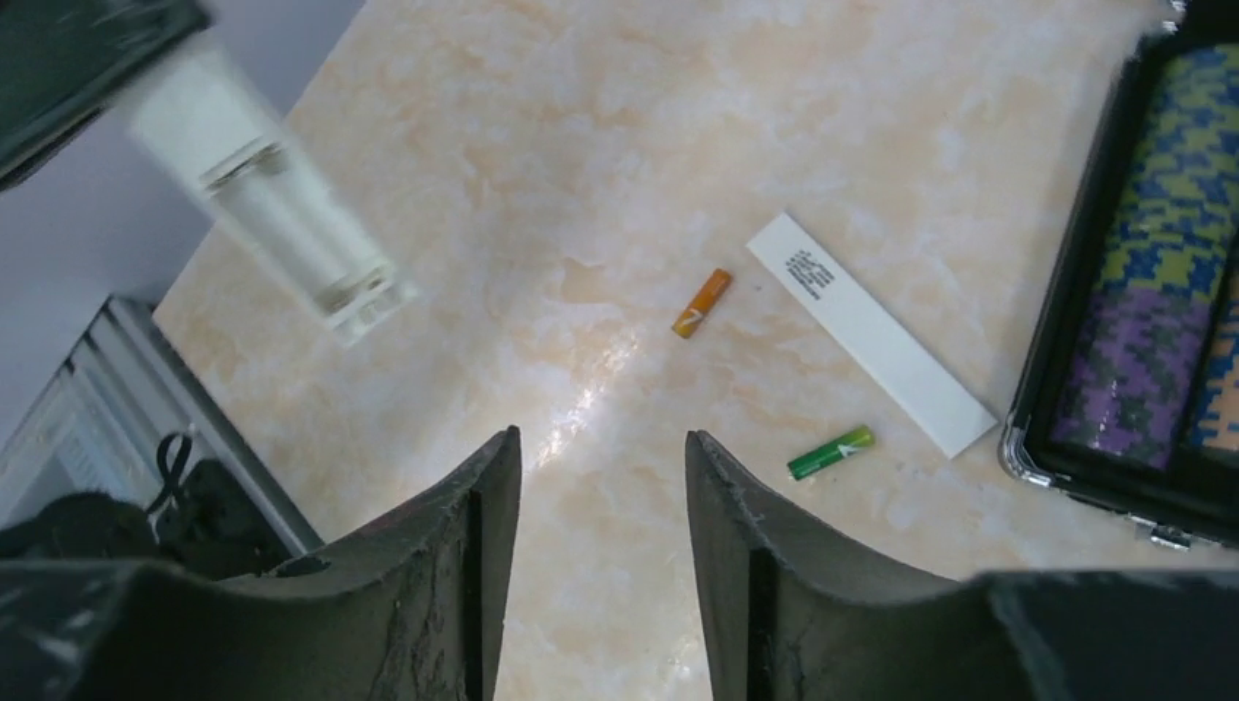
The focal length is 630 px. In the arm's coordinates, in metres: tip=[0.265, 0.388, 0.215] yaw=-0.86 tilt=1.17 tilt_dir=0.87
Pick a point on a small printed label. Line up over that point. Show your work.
Small printed label: at (870, 333)
Where the gripper would land: (745, 489)
Error right in the picture ≈ 0.069 m
Error up in the picture ≈ 0.075 m
Picture right, in the arm's axes = (cos(yaw), sin(yaw)) = (cos(-0.86), sin(-0.86)) = (0.652, -0.758)
Picture up, in the arm's axes = (-sin(yaw), cos(yaw)) = (0.758, 0.652)
Move = error right · picture right + error up · picture up = 0.069 · (0.652, -0.758) + 0.075 · (0.758, 0.652) = (0.102, -0.003) m
New position = tip + move = (0.265, 0.388) + (0.102, -0.003) = (0.367, 0.385) m
Distance to move = √(0.102² + (-0.003)²) = 0.102 m
Lined up already (within 0.02 m)? 0.102 ≥ 0.02, so no
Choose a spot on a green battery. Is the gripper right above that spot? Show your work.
Green battery: at (830, 453)
Where the gripper would land: (745, 489)
Error right in the picture ≈ 0.045 m
Error up in the picture ≈ 0.015 m
Picture right, in the arm's axes = (cos(yaw), sin(yaw)) = (cos(-0.86), sin(-0.86)) = (0.652, -0.758)
Picture up, in the arm's axes = (-sin(yaw), cos(yaw)) = (0.758, 0.652)
Move = error right · picture right + error up · picture up = 0.045 · (0.652, -0.758) + 0.015 · (0.758, 0.652) = (0.041, -0.024) m
New position = tip + move = (0.265, 0.388) + (0.041, -0.024) = (0.306, 0.364) m
Distance to move = √(0.041² + (-0.024)²) = 0.048 m
Lined up (within 0.02 m)? 0.048 ≥ 0.02, so no
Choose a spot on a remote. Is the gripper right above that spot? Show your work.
Remote: at (278, 219)
Where the gripper would land: (745, 489)
Error right in the picture ≈ -0.091 m
Error up in the picture ≈ 0.063 m
Picture right, in the arm's axes = (cos(yaw), sin(yaw)) = (cos(-0.86), sin(-0.86)) = (0.652, -0.758)
Picture up, in the arm's axes = (-sin(yaw), cos(yaw)) = (0.758, 0.652)
Move = error right · picture right + error up · picture up = -0.091 · (0.652, -0.758) + 0.063 · (0.758, 0.652) = (-0.012, 0.110) m
New position = tip + move = (0.265, 0.388) + (-0.012, 0.110) = (0.253, 0.498) m
Distance to move = √((-0.012)² + 0.110²) = 0.111 m
Lined up (within 0.02 m)? 0.111 ≥ 0.02, so no
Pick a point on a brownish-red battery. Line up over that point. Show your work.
Brownish-red battery: at (702, 301)
Where the gripper would land: (745, 489)
Error right in the picture ≈ -0.017 m
Error up in the picture ≈ 0.102 m
Picture right, in the arm's axes = (cos(yaw), sin(yaw)) = (cos(-0.86), sin(-0.86)) = (0.652, -0.758)
Picture up, in the arm's axes = (-sin(yaw), cos(yaw)) = (0.758, 0.652)
Move = error right · picture right + error up · picture up = -0.017 · (0.652, -0.758) + 0.102 · (0.758, 0.652) = (0.066, 0.079) m
New position = tip + move = (0.265, 0.388) + (0.066, 0.079) = (0.331, 0.467) m
Distance to move = √(0.066² + 0.079²) = 0.103 m
Lined up already (within 0.02 m)? 0.103 ≥ 0.02, so no
